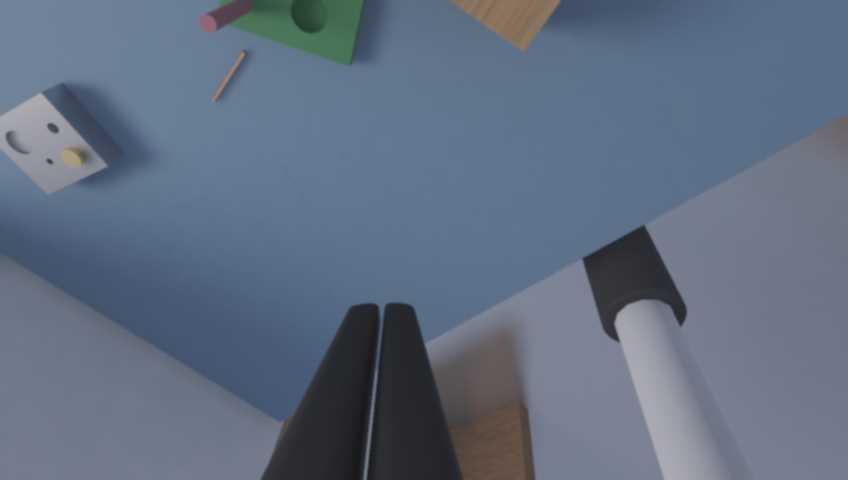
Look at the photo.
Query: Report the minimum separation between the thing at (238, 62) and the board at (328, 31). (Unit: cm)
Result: 2.0
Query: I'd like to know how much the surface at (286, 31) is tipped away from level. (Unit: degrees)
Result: 0
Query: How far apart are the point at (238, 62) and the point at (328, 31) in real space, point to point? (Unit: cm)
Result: 9.0
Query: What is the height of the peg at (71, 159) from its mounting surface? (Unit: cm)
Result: 0.7
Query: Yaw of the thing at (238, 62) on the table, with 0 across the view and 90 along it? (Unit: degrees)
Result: 48
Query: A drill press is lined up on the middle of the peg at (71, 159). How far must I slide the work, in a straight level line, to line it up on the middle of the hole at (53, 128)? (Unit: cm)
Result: 2.9
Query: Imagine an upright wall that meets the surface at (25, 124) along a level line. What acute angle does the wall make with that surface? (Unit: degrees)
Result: 90
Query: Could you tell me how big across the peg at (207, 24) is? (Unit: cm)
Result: 1.2
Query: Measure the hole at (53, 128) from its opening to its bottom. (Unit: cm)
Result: 0.5
